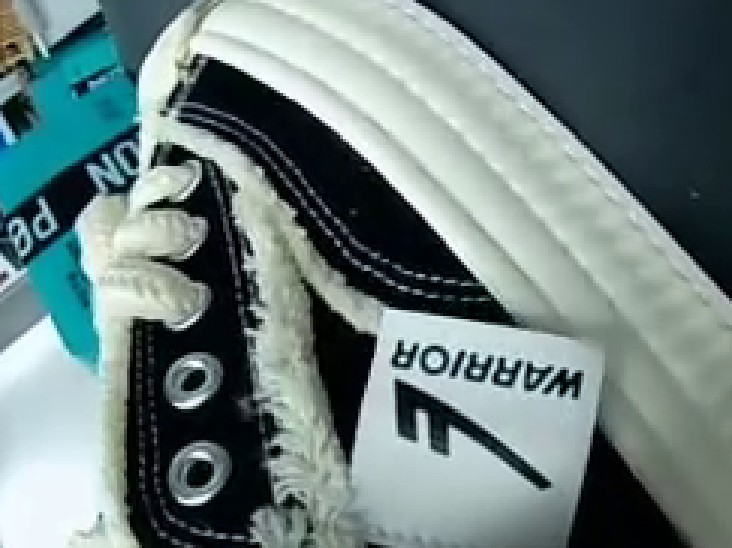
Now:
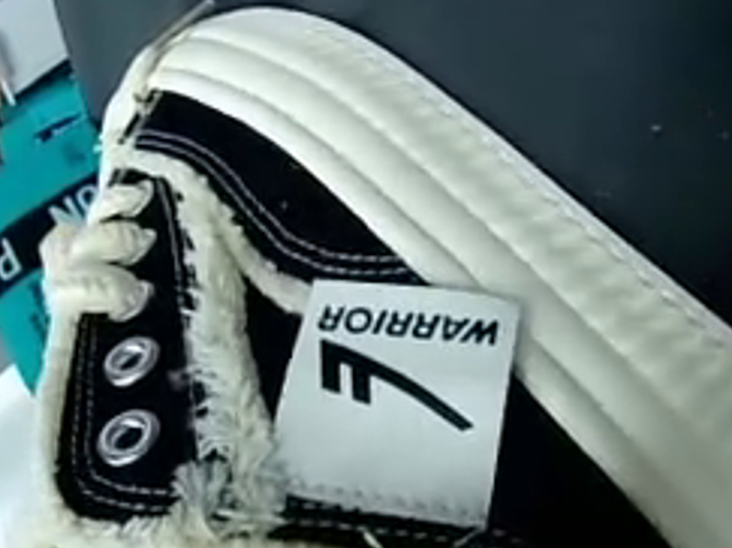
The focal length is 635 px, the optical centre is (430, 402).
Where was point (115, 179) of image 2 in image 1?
[159, 156]
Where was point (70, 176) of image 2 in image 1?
[108, 131]
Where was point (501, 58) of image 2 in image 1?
[582, 36]
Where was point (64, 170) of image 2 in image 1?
[102, 125]
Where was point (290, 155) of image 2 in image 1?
[350, 134]
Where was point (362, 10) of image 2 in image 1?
out of view
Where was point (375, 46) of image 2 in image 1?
[439, 15]
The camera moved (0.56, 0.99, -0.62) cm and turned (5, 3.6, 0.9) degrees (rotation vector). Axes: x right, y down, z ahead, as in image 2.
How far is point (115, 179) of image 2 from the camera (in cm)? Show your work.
Match in image 1: (159, 156)
Lens distortion: too large to triangulate
Depth: about 13.7 cm
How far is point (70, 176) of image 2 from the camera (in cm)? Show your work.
Match in image 1: (108, 131)
Lens distortion: too large to triangulate
Depth: about 41.7 cm
